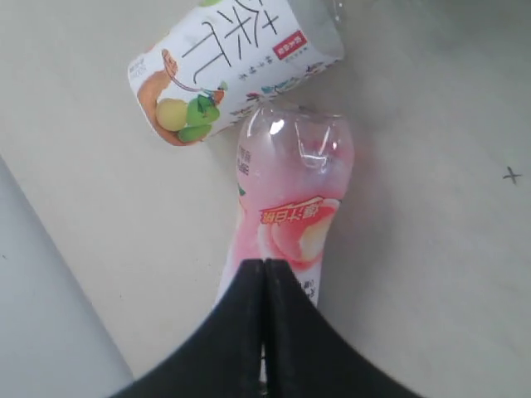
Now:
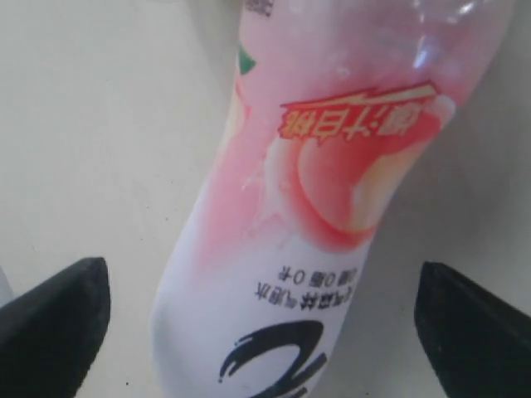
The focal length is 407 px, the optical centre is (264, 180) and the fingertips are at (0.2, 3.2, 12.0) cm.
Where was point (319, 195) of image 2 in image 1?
[284, 246]
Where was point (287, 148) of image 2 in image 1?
[265, 228]
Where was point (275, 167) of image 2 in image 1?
[262, 236]
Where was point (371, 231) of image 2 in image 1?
[316, 260]
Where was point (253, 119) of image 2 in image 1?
[249, 215]
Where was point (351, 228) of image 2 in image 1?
[303, 259]
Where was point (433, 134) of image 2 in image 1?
[332, 213]
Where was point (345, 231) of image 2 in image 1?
[300, 261]
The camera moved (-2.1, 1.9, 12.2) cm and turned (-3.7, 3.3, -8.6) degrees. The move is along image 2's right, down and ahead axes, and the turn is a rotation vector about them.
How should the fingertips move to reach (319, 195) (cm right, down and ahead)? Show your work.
Same point in image 1: (284, 246)
Lens distortion: small
Without the rotation = (284, 246) rotated by (3.7, -3.3, 8.6) degrees = (253, 220)
Parallax in x = 253 - 319 = -66 px
Pixels from centre = 253 - 264 = -11 px
Depth = (focal length · move right - pixels from centre · move ahead) / parallax = (407 · (-2.1) - (-11) · 12.2) / (-66) = (-854.7 - (-134.2)) / (-66) = -720.5 / (-66) = 10.9 cm
Right of the camera = (x - centre x) · depth / focal length = (319 - 264) · 10.9 / 407 = 1.5 cm
Down from the camera = (y - centre y) · depth / focal length = (195 - 180) · 10.9 / 407 = 0.4 cm
Offset = (right, down, depth) - fingertips = (1.5, 0.4, 10.9) - (0.2, 3.2, 12.0) = (1.3, -2.8, -1.1) cm
Would the fingertips close on that exact spot? no
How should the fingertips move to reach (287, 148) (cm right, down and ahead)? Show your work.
Same point in image 1: (265, 228)
Lens distortion: small
Without the rotation = (265, 228) rotated by (3.7, -3.3, 8.6) degrees = (236, 200)
Parallax in y = 200 - 148 = 52 px
Pixels from centre = 200 - 180 = 20 px
Depth = (focal length · move down - pixels from centre · move ahead) / parallax = (407 · 1.9 - 20 · 12.2) / 52 = (773.3 - 244) / 52 = 529.3 / 52 = 10.2 cm
Right of the camera = (x - centre x) · depth / focal length = (287 - 264) · 10.2 / 407 = 0.6 cm
Down from the camera = (y - centre y) · depth / focal length = (148 - 180) · 10.2 / 407 = -0.8 cm
Offset = (right, down, depth) - fingertips = (0.6, -0.8, 10.2) - (0.2, 3.2, 12.0) = (0.4, -4.0, -1.8) cm
Would the fingertips close on that exact spot? no
